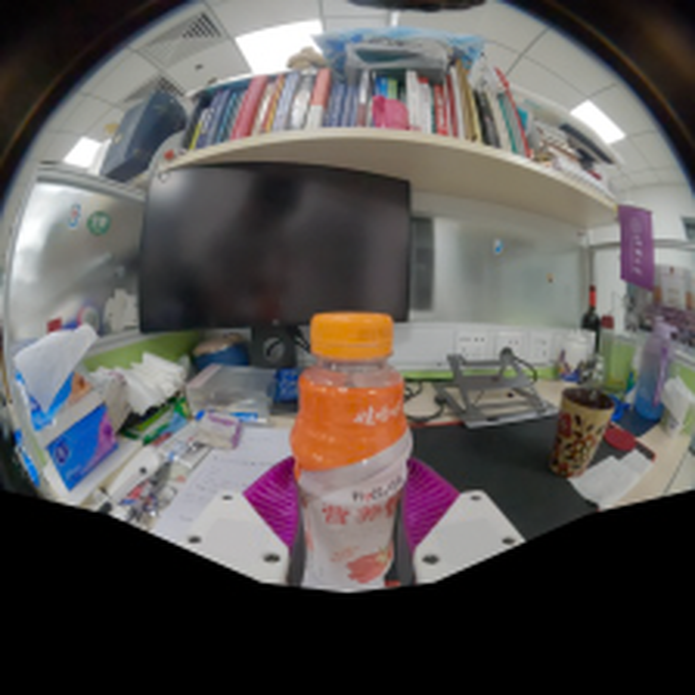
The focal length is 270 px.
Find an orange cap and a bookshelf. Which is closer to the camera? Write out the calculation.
Orange cap: at (352, 336), depth ~ 9.1 cm
Bookshelf: at (342, 119), depth ~ 36.6 cm
Comparison: 9.1 < 36.6
Closer: orange cap
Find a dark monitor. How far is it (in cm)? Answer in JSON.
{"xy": [274, 249], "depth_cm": 45.9}
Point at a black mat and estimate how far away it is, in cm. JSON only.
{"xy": [497, 476], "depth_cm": 27.2}
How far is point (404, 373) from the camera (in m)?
0.640
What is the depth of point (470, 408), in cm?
44.2
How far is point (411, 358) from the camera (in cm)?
63.5
